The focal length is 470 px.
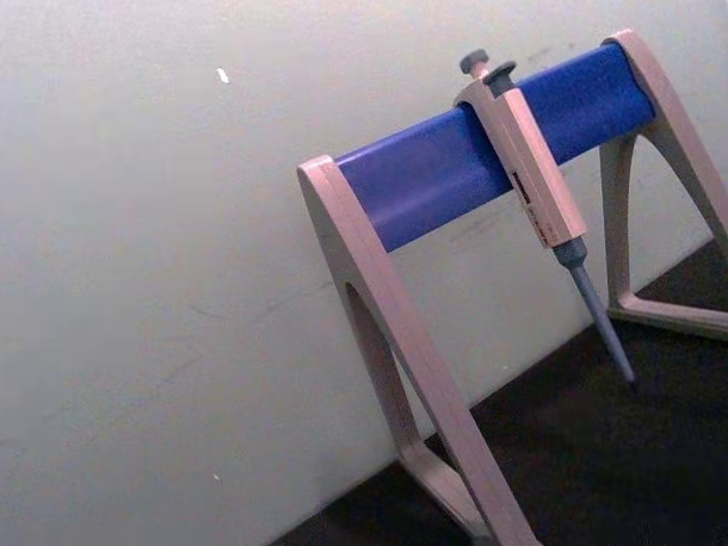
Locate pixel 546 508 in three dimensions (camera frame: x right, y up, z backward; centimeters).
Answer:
(11.3, -14.6, -29.0)

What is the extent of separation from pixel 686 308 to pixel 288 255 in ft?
1.083

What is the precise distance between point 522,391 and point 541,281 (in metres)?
0.117

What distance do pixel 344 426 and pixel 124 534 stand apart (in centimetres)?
19.7

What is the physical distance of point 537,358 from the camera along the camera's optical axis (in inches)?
18.42

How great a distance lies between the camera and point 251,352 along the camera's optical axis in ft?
1.300

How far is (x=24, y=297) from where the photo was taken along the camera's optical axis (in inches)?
14.11

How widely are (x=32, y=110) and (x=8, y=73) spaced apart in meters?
0.030

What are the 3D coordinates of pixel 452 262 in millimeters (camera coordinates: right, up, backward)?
(81, 9, -428)

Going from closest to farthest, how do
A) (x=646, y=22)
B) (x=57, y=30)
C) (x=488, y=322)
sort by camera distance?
1. (x=57, y=30)
2. (x=488, y=322)
3. (x=646, y=22)

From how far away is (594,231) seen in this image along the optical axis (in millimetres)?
474

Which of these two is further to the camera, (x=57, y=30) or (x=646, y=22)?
(x=646, y=22)

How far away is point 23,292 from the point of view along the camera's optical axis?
1.175ft

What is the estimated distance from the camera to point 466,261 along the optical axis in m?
0.432

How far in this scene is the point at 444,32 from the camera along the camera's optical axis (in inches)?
17.18

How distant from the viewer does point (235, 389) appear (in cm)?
39.3

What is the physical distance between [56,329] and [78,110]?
171mm

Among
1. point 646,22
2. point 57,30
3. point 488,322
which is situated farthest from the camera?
point 646,22

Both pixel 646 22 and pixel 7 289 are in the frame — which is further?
pixel 646 22

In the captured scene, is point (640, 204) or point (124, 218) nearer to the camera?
point (124, 218)

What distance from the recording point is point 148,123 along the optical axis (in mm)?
375

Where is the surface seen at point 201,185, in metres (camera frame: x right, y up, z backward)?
(-0.134, 0.072, -0.386)

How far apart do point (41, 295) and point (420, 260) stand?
12.04 inches
